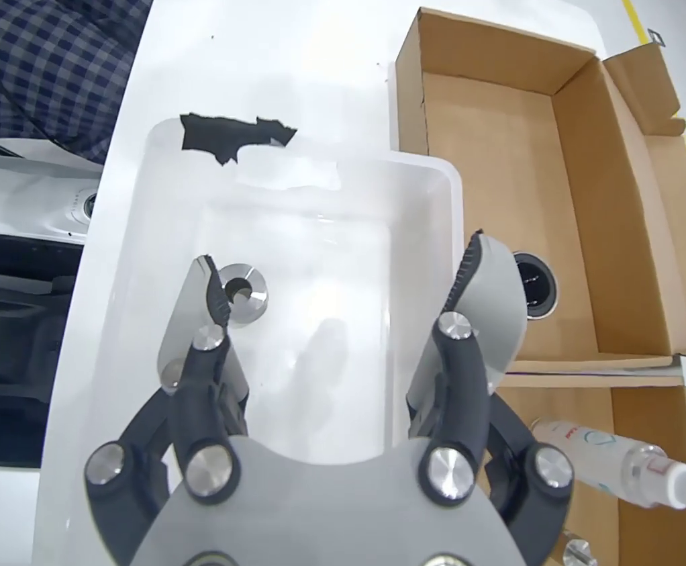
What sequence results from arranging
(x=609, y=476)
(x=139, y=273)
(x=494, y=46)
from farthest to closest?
(x=494, y=46) → (x=609, y=476) → (x=139, y=273)

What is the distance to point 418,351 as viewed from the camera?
0.235 metres

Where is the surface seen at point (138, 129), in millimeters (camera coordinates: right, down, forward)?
(-186, -137, 270)

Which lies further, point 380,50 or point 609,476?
point 380,50

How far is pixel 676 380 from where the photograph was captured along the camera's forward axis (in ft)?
0.807

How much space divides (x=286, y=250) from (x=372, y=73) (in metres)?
0.221

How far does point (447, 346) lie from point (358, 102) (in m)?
0.309

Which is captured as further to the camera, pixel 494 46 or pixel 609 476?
pixel 494 46

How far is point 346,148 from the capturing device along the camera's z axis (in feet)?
0.645

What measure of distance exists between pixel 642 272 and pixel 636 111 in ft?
0.844

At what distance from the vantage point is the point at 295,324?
26.8 centimetres

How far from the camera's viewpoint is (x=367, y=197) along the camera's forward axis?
25.4cm

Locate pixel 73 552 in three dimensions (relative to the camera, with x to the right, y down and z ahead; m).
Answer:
(-0.182, 0.183, 0.212)

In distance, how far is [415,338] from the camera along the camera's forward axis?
0.241 meters

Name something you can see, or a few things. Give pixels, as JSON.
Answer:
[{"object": "clear tray", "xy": [456, 193]}, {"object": "metal ring", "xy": [244, 293]}]

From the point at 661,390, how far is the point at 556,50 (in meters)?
0.343

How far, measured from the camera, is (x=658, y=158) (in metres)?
0.409

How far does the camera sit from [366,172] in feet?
0.713
